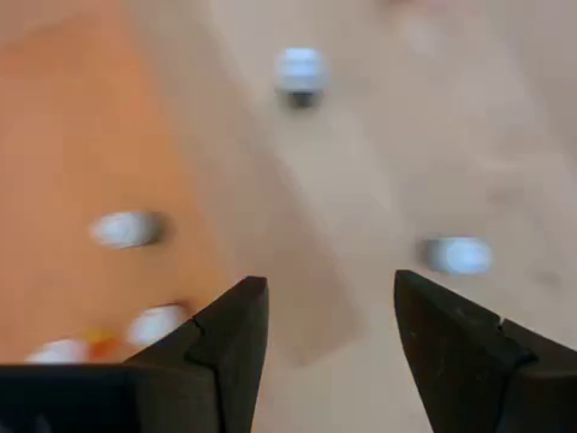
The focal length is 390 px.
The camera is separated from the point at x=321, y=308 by 211mm.
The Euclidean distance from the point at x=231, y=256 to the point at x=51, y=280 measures 107mm.
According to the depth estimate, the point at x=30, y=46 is 234mm from the camera.
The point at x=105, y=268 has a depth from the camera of 222mm.
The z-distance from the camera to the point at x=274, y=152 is 218mm.
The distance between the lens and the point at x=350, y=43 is 218mm.
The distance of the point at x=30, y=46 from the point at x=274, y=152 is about 162mm.
